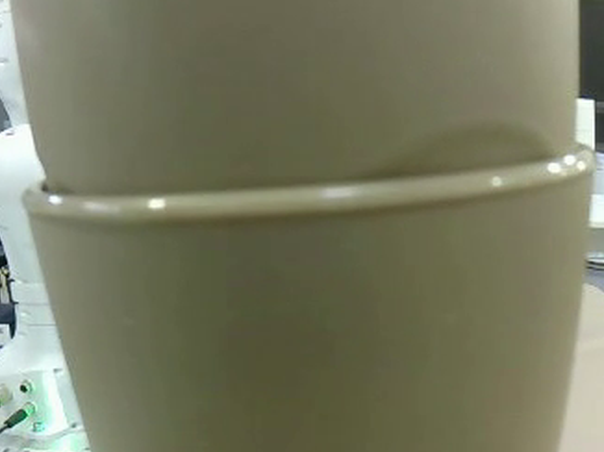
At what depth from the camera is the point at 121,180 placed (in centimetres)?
6.4

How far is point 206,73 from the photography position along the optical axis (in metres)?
0.059

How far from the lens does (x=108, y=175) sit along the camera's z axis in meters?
0.064

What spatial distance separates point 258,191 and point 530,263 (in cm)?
2.9

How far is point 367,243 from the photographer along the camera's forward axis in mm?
61

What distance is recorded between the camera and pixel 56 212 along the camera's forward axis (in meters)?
0.067

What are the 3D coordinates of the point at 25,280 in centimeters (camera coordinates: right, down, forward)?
(-34.3, 6.4, 77.3)

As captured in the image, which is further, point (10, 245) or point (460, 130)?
point (10, 245)

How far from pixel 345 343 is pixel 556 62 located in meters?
0.037

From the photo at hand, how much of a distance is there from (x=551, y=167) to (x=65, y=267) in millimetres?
52

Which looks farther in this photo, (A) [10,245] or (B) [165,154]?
(A) [10,245]

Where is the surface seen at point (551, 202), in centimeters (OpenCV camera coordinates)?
(2.6, -0.3, 6.6)

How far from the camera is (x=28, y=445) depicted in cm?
75.3

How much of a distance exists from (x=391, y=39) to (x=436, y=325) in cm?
2.8

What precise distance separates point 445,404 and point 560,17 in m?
0.043

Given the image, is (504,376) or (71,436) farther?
(71,436)

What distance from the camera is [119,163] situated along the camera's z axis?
0.208 feet

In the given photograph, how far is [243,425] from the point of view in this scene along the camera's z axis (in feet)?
0.220

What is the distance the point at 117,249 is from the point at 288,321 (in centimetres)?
1.8

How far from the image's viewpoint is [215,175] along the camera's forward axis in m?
0.062

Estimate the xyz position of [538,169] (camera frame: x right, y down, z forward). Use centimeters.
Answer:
(2.4, -0.6, 6.5)
